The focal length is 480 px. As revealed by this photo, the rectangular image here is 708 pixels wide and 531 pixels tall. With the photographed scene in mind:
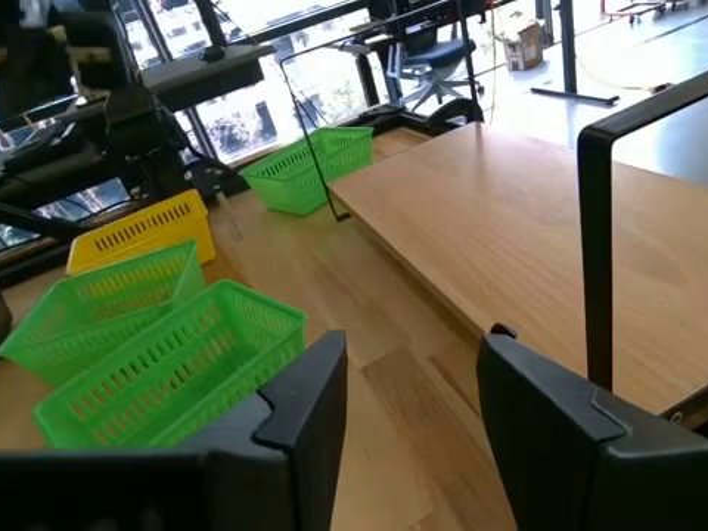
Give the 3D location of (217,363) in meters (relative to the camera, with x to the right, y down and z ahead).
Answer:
(-0.106, 0.077, 0.375)

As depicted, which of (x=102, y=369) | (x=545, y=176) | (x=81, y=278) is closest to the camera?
(x=102, y=369)

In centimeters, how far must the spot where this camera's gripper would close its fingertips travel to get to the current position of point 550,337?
16.6

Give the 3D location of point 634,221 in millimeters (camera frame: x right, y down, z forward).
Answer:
(186, -29, 308)

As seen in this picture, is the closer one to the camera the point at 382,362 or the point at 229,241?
the point at 382,362

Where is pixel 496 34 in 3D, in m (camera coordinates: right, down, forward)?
(1.039, -1.679, 3.437)

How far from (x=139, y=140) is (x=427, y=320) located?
0.499 m

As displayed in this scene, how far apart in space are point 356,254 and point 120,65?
0.887 ft

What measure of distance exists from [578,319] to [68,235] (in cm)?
66.3

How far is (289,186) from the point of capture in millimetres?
559

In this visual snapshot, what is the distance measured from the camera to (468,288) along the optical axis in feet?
0.987

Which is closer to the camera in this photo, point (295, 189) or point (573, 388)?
point (573, 388)

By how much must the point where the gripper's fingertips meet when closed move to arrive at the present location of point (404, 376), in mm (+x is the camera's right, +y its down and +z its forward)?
(20, 55, 206)

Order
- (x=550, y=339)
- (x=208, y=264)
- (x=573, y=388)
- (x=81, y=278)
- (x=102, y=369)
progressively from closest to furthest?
(x=573, y=388)
(x=550, y=339)
(x=102, y=369)
(x=81, y=278)
(x=208, y=264)

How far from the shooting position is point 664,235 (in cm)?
28.9

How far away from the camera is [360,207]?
0.445 m

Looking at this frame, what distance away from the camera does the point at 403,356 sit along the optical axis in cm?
33.3

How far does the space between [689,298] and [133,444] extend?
357 mm

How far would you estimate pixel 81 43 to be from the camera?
15.44 inches

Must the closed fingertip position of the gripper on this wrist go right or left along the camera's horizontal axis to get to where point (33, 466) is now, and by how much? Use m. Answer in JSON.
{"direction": "left", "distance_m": 0.037}

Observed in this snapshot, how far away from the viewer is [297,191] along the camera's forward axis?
1.857ft

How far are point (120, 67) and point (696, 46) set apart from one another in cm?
389.9

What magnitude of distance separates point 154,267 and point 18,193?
0.701 m

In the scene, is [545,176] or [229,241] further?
[229,241]

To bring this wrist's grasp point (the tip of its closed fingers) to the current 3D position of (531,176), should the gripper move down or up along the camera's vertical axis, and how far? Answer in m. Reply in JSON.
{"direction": "up", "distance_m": 0.096}

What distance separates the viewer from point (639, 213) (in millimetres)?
317

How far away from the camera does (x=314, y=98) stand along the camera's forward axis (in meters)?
3.316
